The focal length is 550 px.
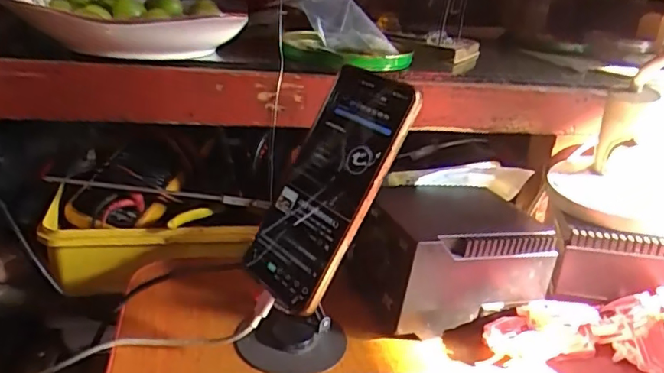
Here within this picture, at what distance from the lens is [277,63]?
0.477m

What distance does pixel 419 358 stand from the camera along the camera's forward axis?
410 millimetres

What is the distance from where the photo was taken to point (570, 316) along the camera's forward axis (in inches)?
16.49

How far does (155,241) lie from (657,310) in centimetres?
43.6

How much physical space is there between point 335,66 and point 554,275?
26.6 centimetres

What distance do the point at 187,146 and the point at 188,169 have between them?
34 mm

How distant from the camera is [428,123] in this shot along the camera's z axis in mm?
528

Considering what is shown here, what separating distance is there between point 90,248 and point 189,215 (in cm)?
9.8

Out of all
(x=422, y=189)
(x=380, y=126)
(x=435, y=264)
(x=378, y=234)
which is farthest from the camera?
(x=422, y=189)

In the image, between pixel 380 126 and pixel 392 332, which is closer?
pixel 380 126

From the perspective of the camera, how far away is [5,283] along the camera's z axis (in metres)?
0.546

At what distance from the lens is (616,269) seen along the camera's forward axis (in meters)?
0.472

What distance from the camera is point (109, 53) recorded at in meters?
0.435

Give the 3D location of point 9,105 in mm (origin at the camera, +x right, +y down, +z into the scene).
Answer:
(-259, -65, 442)

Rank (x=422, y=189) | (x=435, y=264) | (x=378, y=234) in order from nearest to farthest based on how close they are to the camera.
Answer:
(x=435, y=264), (x=378, y=234), (x=422, y=189)

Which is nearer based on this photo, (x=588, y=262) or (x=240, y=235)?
(x=588, y=262)

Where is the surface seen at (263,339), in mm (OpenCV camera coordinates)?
(-51, 114, 409)

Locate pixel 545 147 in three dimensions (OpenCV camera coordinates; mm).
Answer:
(226, -41, 584)

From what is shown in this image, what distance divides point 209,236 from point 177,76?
16.5 cm

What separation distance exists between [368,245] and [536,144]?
0.794 feet

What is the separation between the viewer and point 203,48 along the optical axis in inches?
18.06

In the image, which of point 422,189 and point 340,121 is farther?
point 422,189

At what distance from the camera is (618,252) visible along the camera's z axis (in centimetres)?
46.1
